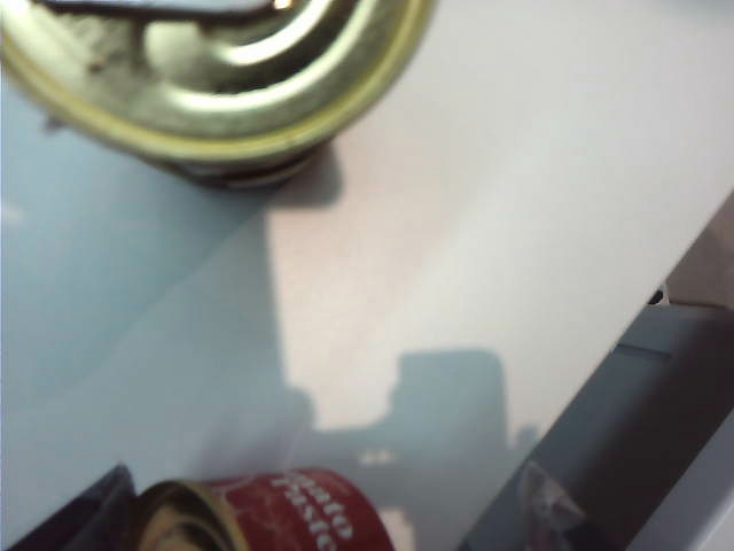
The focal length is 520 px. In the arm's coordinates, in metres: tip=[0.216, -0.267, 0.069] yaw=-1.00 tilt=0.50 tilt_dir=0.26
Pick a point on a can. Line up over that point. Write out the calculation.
Can: at (227, 100)
Going straight down, the gripper lands at: (314, 415)
Gap right in the picture ≈ -0.015 m
Gap up in the picture ≈ 0.058 m
Picture right, in the arm's axes = (cos(yaw), sin(yaw)) = (cos(-1.00), sin(-1.00)) = (0.540, -0.841)
Picture up, in the arm's axes = (-sin(yaw), cos(yaw)) = (0.841, 0.540)
Move = gap right · picture right + gap up · picture up = -0.015 · (0.540, -0.841) + 0.058 · (0.841, 0.540) = (0.041, 0.044) m
New position = tip + move = (0.216, -0.267) + (0.041, 0.044) = (0.257, -0.223) m
Distance to move = √(0.041² + 0.044²) = 0.060 m
Lined up to begin with (within 0.02 m)? 0.060 ≥ 0.02, so no
